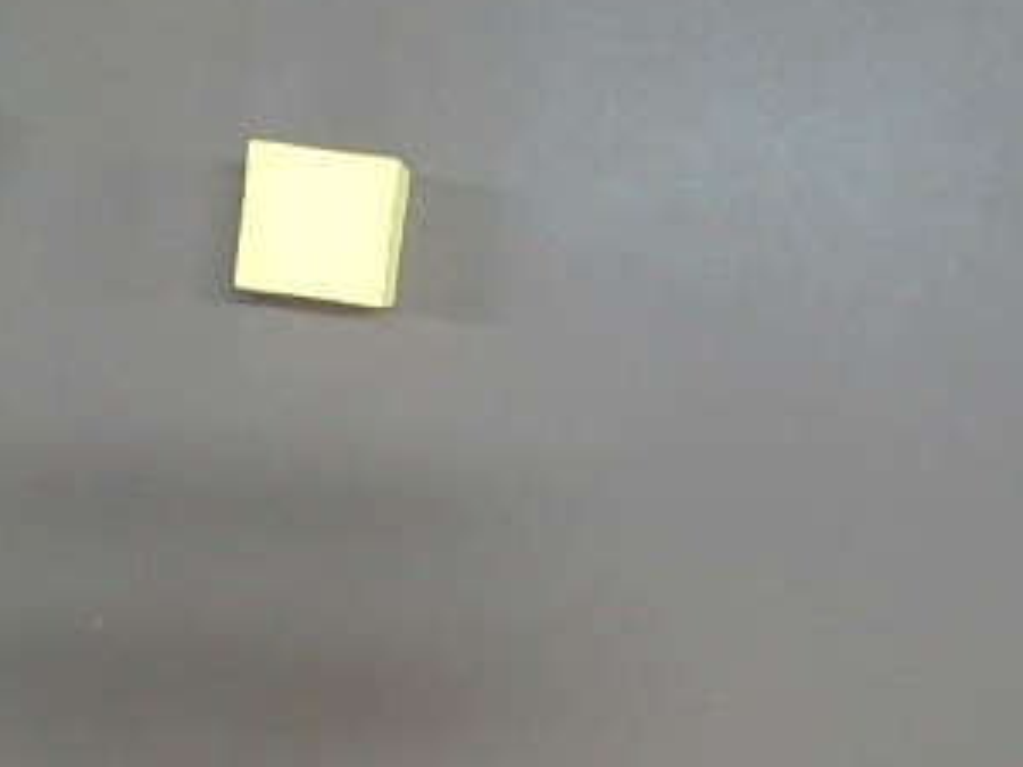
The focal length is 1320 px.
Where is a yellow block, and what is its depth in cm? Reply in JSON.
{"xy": [322, 209], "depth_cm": 53.8}
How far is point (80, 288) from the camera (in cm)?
60.1
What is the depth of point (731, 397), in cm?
61.4
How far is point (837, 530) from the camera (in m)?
0.626
